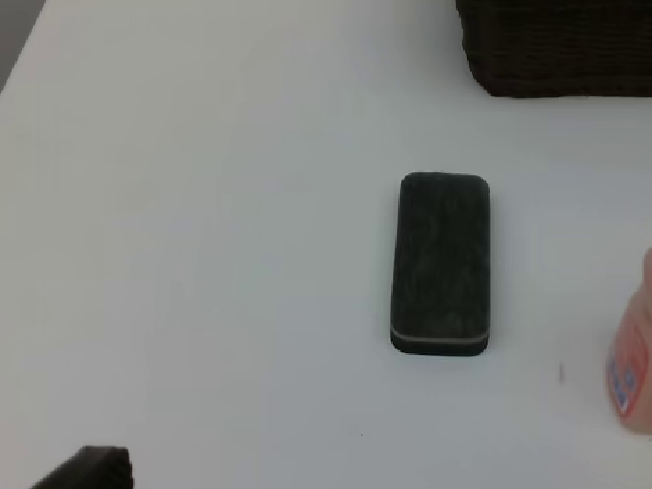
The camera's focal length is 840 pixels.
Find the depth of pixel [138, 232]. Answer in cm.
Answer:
I'd estimate 49.0cm.
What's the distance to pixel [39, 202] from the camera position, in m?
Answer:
Depth: 0.509m.
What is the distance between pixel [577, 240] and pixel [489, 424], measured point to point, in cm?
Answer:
Around 12.4cm, point to point.
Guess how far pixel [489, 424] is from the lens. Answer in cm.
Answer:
It's 39.8cm away.
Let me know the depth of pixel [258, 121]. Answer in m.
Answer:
About 0.537m from the camera.
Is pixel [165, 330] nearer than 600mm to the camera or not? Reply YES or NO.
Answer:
YES
